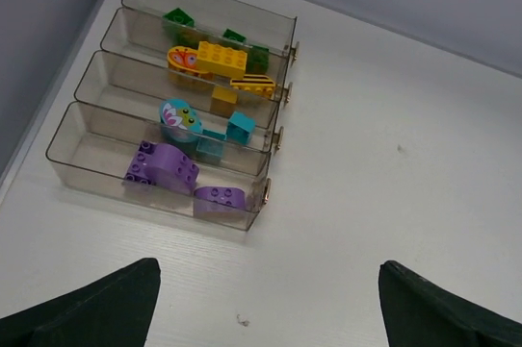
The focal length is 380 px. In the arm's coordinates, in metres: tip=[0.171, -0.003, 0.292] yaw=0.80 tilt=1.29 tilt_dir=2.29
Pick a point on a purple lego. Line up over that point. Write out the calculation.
Purple lego: pixel (221, 201)
Spot straight below the gripper: (206, 338)
Offset right in the picture ≈ 0.003 m
Offset up in the picture ≈ 0.153 m
Picture right, in the arm's axes = (cos(yaw), sin(yaw)) = (cos(0.80), sin(0.80)) = (0.697, 0.717)
Picture up, in the arm's axes = (-sin(yaw), cos(yaw)) = (-0.717, 0.697)
Move = offset right × picture right + offset up × picture up = 0.003 × (0.697, 0.717) + 0.153 × (-0.717, 0.697) = (-0.108, 0.109) m
New position = tip + move = (0.171, -0.003) + (-0.108, 0.109) = (0.063, 0.106) m
Length of the move = √((-0.108)² + 0.109²) = 0.153 m
Lined up before moving (within 0.02 m)? 0.153 ≥ 0.02, so no
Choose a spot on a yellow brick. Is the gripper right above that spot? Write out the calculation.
Yellow brick: pixel (221, 60)
Spot straight below the gripper: (206, 338)
Offset right in the picture ≈ -0.013 m (measured parallel to the ground, though from here the point appears right of the landing spot)
Offset up in the picture ≈ 0.341 m
Picture right, in the arm's axes = (cos(yaw), sin(yaw)) = (cos(0.80), sin(0.80)) = (0.697, 0.717)
Picture up, in the arm's axes = (-sin(yaw), cos(yaw)) = (-0.717, 0.697)
Move = offset right × picture right + offset up × picture up = -0.013 × (0.697, 0.717) + 0.341 × (-0.717, 0.697) = (-0.254, 0.228) m
New position = tip + move = (0.171, -0.003) + (-0.254, 0.228) = (-0.083, 0.225) m
Length of the move = √((-0.254)² + 0.228²) = 0.341 m
Lined up (within 0.02 m)? 0.341 ≥ 0.02, so no
